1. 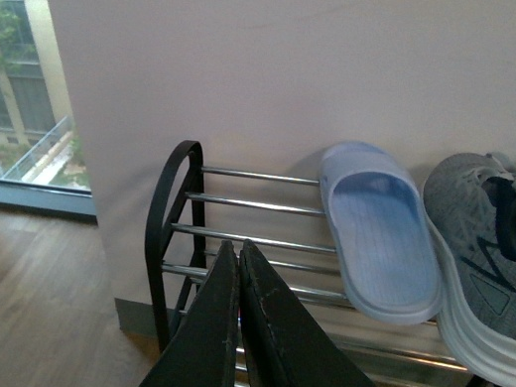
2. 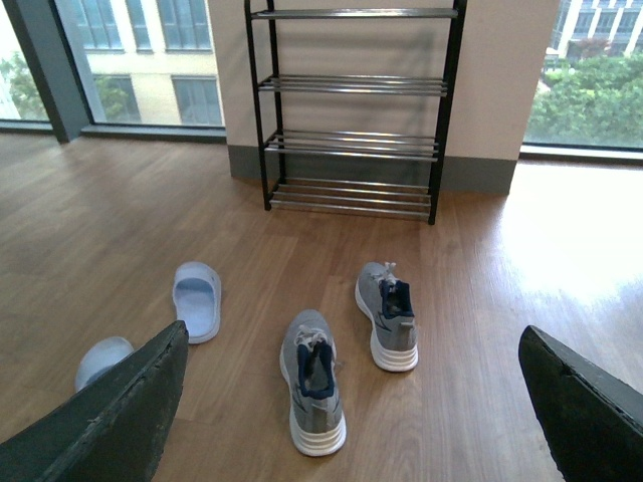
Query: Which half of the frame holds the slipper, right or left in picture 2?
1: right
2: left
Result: 2
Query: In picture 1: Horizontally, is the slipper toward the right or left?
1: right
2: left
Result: 1
